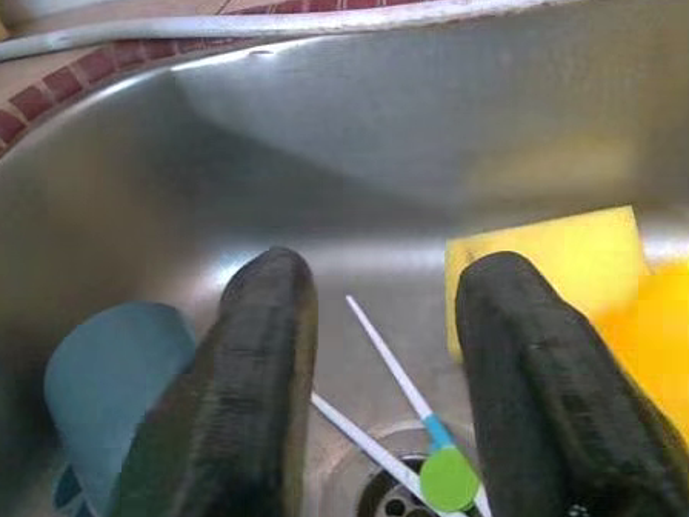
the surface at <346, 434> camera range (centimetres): 30
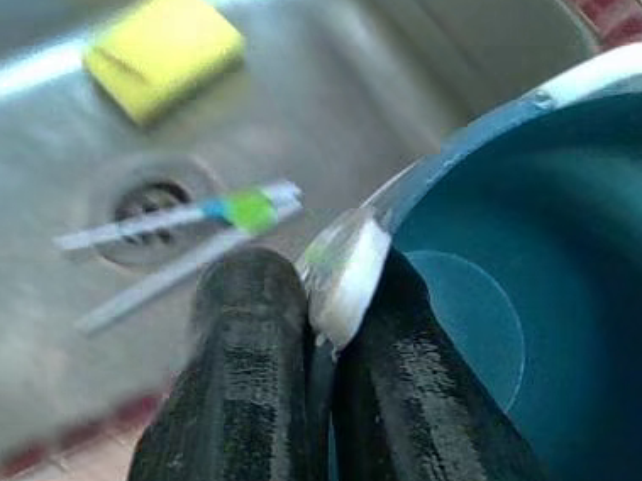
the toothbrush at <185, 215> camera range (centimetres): 42
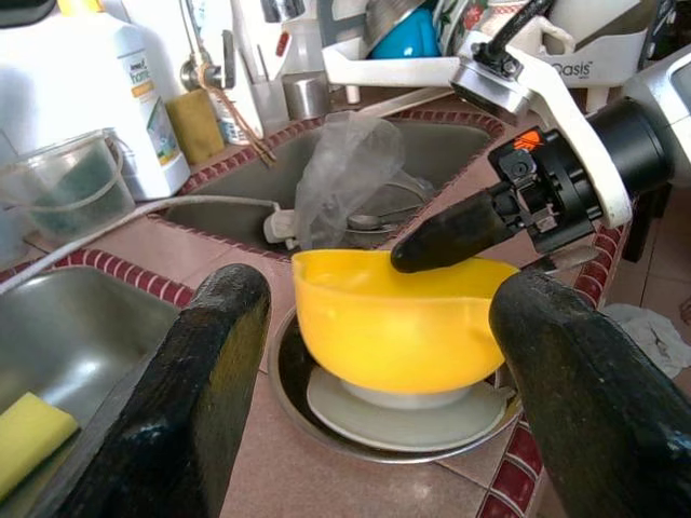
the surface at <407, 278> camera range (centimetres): 26
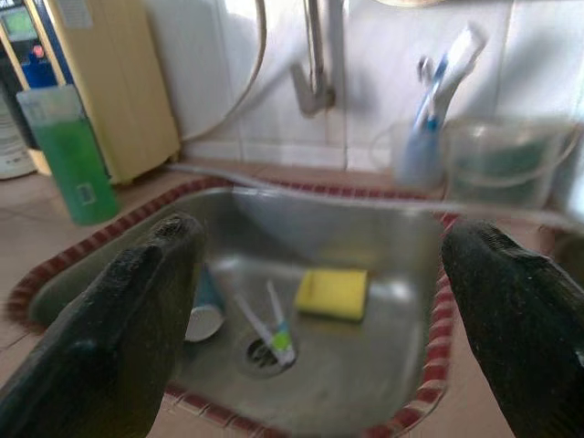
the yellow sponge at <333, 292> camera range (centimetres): 51
